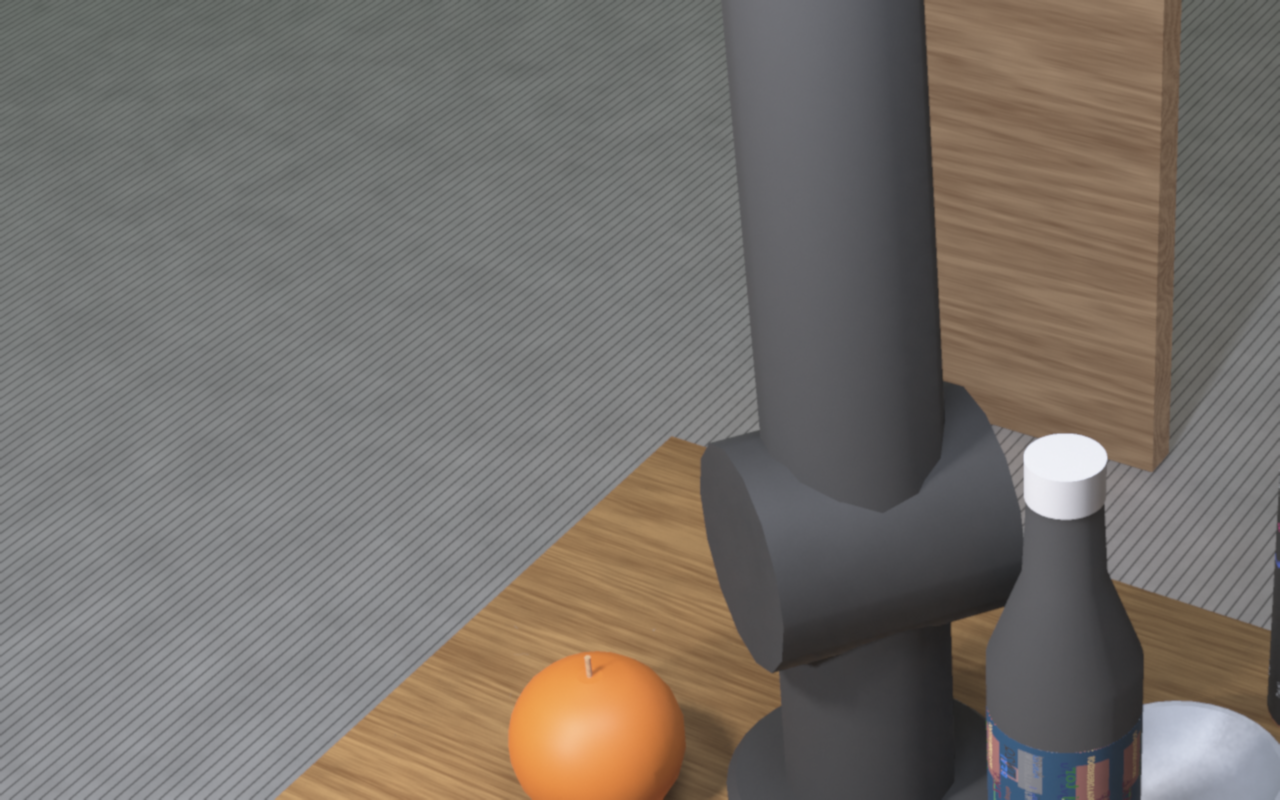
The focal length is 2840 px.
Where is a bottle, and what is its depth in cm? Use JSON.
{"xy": [1064, 645], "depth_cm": 105.5}
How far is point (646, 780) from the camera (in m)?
1.196
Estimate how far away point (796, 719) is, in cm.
115.3
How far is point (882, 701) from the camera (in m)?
1.129
